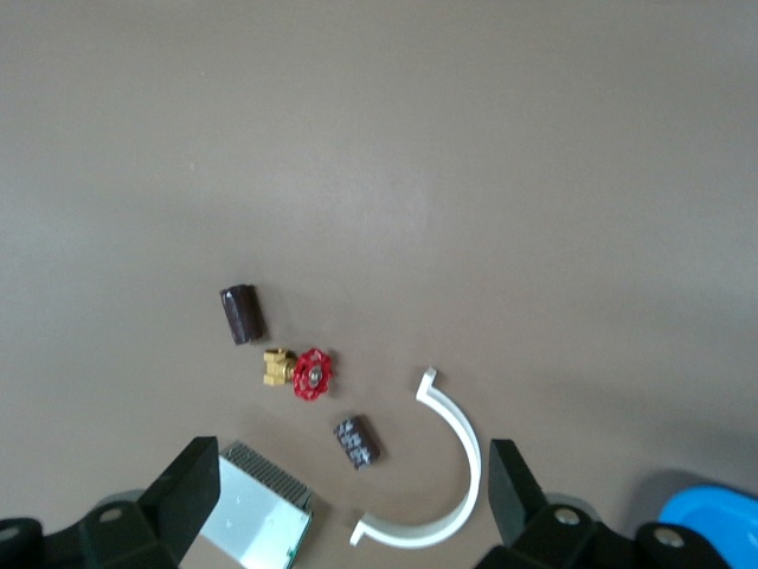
Prompt: Straight-line distance, gripper fingertips to the red valve?
Response: 28.9 cm

Prompt: Straight-line distance, gripper fingertips to the brown cylindrical capacitor located at (238, 299)?
Response: 35.2 cm

